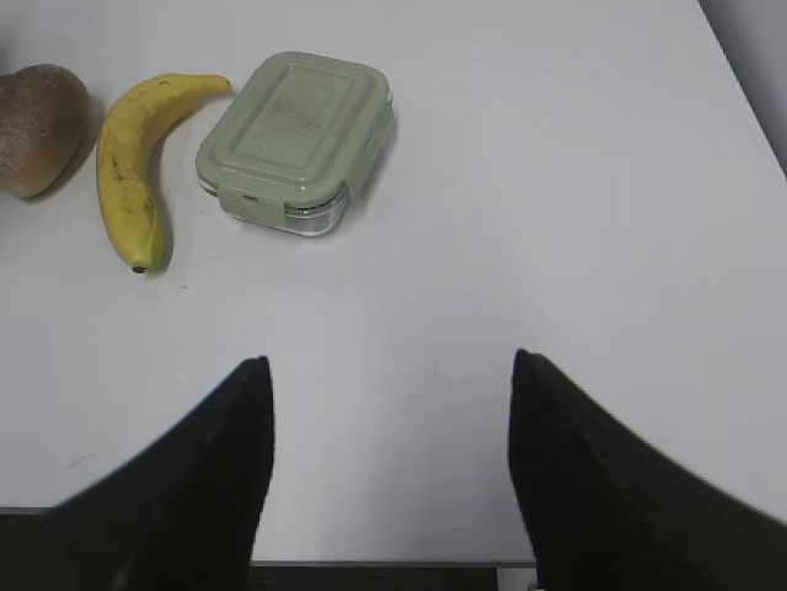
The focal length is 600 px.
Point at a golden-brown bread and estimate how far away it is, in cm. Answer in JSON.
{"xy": [44, 101], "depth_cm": 42.9}
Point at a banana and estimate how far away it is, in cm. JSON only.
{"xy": [149, 110], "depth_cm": 45.9}
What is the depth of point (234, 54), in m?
0.542
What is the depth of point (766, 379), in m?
0.358
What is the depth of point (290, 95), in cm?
42.7
